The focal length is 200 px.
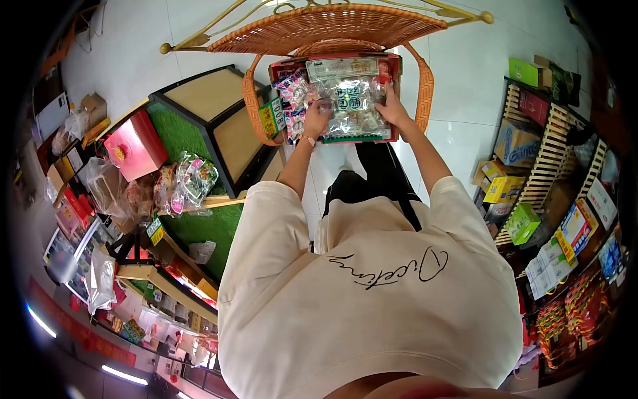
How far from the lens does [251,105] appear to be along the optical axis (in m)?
0.53

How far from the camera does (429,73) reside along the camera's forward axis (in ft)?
1.32

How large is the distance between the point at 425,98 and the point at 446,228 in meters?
0.38

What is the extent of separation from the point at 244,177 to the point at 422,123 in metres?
0.72

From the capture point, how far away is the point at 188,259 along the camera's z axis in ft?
3.40

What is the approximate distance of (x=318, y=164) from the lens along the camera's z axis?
1.40 m

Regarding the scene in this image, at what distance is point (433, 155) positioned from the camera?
0.37 m

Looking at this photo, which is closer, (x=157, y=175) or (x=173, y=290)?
(x=173, y=290)

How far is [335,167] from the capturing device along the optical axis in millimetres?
1370

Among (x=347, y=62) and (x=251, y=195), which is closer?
(x=251, y=195)

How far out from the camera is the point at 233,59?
3.515 feet

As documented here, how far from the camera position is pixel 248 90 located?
486 millimetres

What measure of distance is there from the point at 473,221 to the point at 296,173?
1.166ft

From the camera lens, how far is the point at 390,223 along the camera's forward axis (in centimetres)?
52.3

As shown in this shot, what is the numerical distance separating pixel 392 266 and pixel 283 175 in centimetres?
28.7

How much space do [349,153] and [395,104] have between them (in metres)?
0.84

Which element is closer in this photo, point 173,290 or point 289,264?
point 289,264

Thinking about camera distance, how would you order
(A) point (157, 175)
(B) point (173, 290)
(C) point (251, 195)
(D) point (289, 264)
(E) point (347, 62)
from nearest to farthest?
1. (D) point (289, 264)
2. (C) point (251, 195)
3. (E) point (347, 62)
4. (B) point (173, 290)
5. (A) point (157, 175)

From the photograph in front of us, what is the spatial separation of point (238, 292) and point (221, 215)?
0.73 metres

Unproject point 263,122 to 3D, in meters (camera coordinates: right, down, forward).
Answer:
(-0.183, -0.235, 0.566)

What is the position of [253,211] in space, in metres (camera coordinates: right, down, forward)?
(-0.113, 0.018, 0.315)

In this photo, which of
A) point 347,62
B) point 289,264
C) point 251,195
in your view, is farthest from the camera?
point 347,62

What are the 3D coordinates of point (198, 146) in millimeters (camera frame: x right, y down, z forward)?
(-518, -221, 704)
